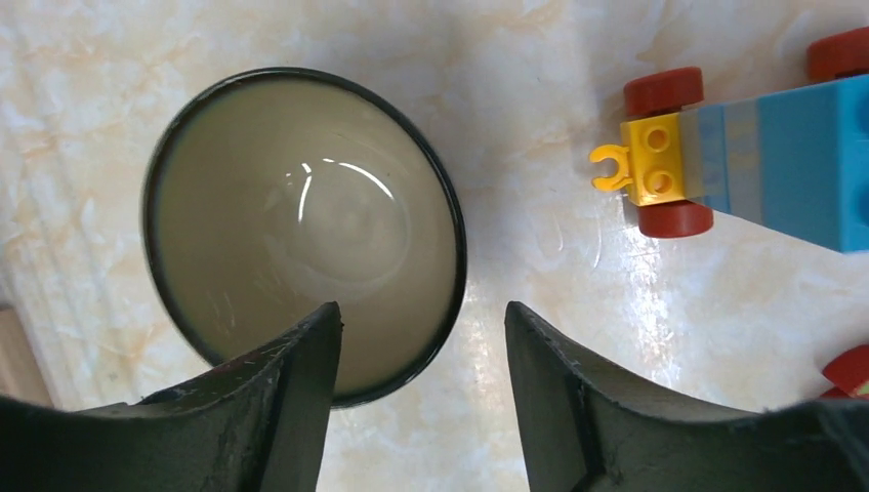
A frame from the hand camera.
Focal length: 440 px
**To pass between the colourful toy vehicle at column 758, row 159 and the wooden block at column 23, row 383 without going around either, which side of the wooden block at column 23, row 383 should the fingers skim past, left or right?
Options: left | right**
right

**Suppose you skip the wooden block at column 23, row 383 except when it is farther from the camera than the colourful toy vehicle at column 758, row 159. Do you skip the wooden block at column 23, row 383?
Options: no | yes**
no

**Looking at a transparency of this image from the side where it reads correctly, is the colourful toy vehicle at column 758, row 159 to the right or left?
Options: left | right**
right

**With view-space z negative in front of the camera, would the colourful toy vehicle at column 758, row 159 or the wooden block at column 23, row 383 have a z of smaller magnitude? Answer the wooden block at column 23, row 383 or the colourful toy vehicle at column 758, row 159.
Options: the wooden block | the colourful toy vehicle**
the colourful toy vehicle

